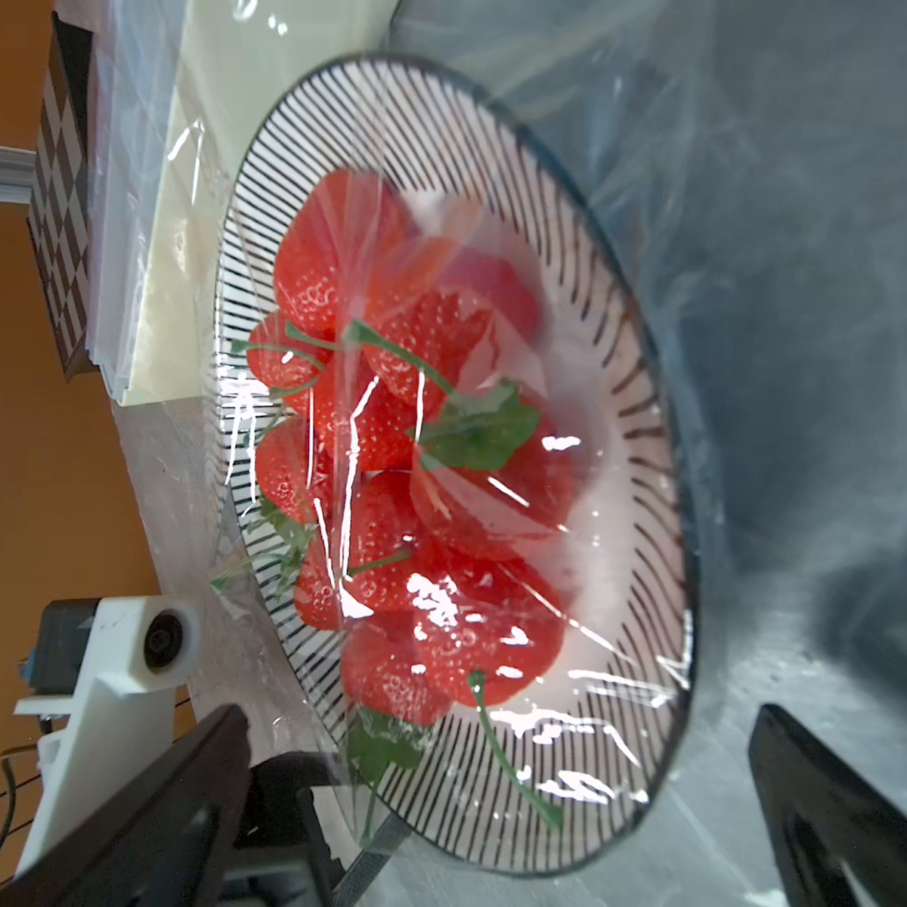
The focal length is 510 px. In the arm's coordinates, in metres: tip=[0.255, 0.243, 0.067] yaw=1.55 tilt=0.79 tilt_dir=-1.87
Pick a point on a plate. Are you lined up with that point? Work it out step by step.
Plate: pixel (388, 115)
Where the gripper would land if lowered straight down: (571, 673)
Gap right in the picture ≈ -0.052 m
Gap up in the picture ≈ 0.110 m
Picture right, in the arm's axes = (cos(yaw), sin(yaw)) = (cos(1.55), sin(1.55)) = (0.021, 1.000)
Picture up, in the arm's axes = (-sin(yaw), cos(yaw)) = (-1.000, 0.021)
Move = gap right × picture right + gap up × picture up = -0.052 × (0.021, 1.000) + 0.110 × (-1.000, 0.021) = (-0.111, -0.050) m
Target = tip + move = (0.255, 0.243) + (-0.111, -0.050) = (0.144, 0.193) m
Distance to move = √((-0.111)² + (-0.050)²) = 0.122 m
Lined up (within 0.02 m)? 0.122 ≥ 0.02, so no
